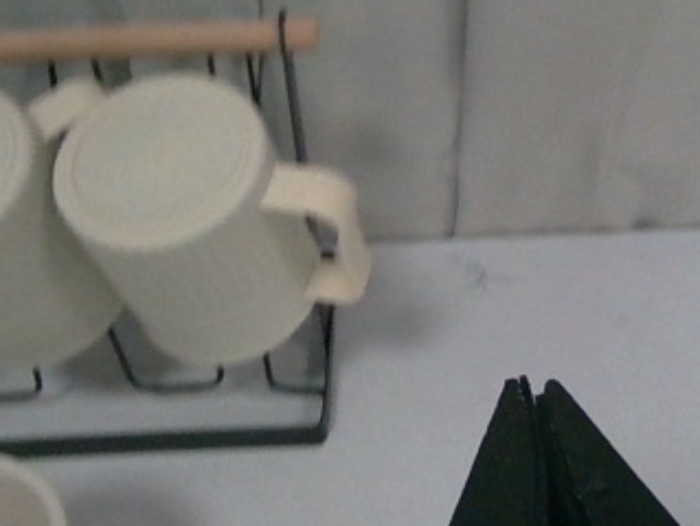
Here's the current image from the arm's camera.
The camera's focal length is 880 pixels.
Q1. Which sits in front relative to the camera, the spot at (503, 233) or the spot at (209, 299)?
A1. The spot at (209, 299)

Q2. Which sits in front relative to the camera, the spot at (619, 117) or the spot at (108, 233)?
A2. The spot at (108, 233)

Q3. What's the distance from my viewpoint to the spot at (330, 55)? A rough figure will do.
A3. About 422 mm

Q4. So how far away from us is the spot at (380, 112) in this picture? A rough figure will do.
A4. About 447 mm

Q5. What's the straight distance from the spot at (108, 233) over to the spot at (330, 55)? A rough figure will do.
A5. About 172 mm

Q6. In three-dimensional space, how far apart are the spot at (619, 117) and the spot at (442, 145)? A rough figure will do.
A6. About 95 mm

Q7. Estimate the true distance between the spot at (209, 299) and the spot at (503, 233). A rough figure will do.
A7. About 240 mm

Q8. i need the depth for the spot at (442, 145)
A rough figure will do.
A8. About 463 mm

